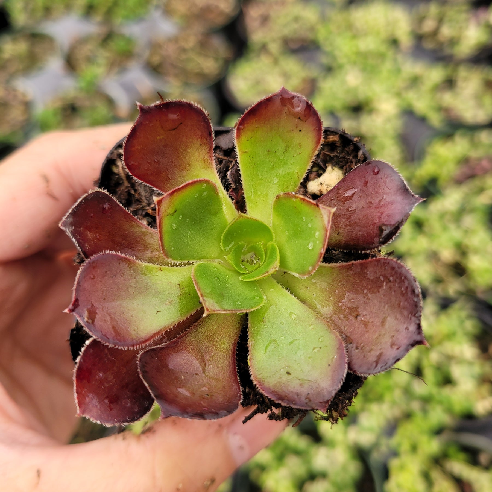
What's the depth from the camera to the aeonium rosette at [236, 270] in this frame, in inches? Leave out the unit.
6
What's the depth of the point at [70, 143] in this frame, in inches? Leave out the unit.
7
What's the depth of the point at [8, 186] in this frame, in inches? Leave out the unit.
7
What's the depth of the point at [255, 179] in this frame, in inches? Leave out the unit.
6
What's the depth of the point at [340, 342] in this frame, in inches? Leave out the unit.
5
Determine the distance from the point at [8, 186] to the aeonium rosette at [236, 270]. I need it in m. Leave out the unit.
0.08
